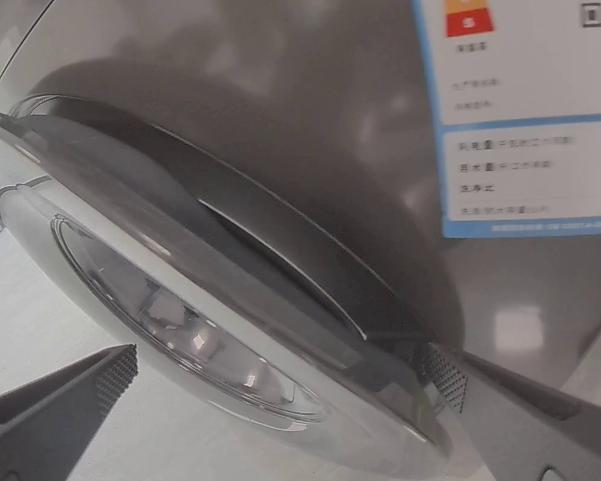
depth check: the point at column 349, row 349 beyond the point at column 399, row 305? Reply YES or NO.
NO.
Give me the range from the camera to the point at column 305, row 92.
Roughly 7.4 cm.
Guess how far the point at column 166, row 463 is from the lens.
Roughly 61.5 cm.
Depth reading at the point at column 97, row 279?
Roughly 33.3 cm.
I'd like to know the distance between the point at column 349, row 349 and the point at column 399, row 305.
Roughly 3.5 cm.
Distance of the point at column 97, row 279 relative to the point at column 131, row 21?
Roughly 34.4 cm.
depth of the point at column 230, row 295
Roughly 7.8 cm.
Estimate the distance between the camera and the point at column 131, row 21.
Roughly 7.2 cm.
